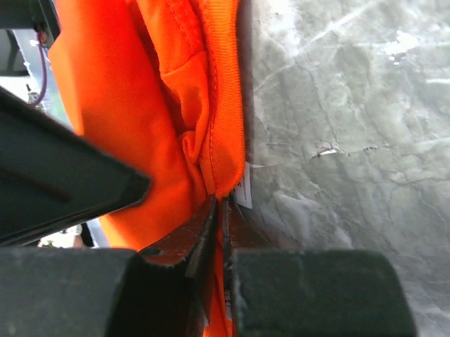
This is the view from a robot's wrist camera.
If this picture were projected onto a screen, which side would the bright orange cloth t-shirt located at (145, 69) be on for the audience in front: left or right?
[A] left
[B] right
[A]
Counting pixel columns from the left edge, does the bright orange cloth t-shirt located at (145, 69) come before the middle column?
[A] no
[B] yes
[B]
